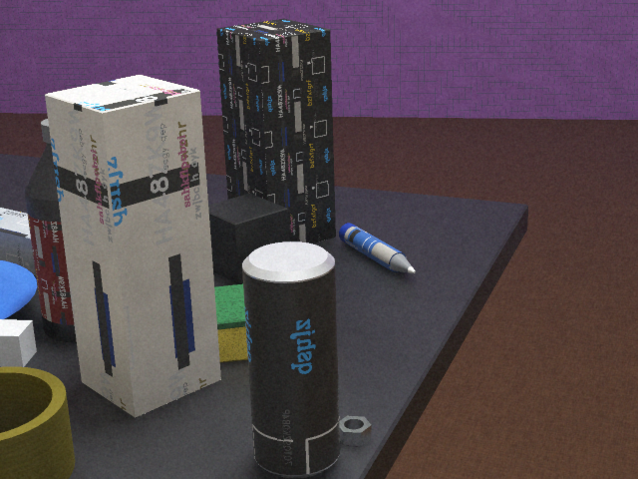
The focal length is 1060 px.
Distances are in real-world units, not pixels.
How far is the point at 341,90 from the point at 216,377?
3.392 meters

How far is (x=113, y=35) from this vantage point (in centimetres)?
412.7

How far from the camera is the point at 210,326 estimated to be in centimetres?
72.6

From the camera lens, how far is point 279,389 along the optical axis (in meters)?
0.606

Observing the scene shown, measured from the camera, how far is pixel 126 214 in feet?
2.149

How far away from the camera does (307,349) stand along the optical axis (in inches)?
23.53

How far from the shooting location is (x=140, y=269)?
0.673 metres

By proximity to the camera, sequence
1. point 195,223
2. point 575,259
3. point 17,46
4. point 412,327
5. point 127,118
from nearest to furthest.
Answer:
1. point 127,118
2. point 195,223
3. point 412,327
4. point 575,259
5. point 17,46

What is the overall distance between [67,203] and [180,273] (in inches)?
3.42

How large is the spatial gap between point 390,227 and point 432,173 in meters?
2.425

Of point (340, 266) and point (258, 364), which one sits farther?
point (340, 266)

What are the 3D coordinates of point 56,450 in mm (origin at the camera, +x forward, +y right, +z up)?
(622, -154, -124)

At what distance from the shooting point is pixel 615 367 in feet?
7.156

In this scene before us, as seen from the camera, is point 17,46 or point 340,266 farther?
point 17,46

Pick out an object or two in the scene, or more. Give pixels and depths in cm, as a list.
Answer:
- box (280,120): 92.2 cm

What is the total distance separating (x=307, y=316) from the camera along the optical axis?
1.937ft

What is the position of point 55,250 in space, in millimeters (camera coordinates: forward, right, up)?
(781, -195, -8)

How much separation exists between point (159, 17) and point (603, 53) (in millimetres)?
1672
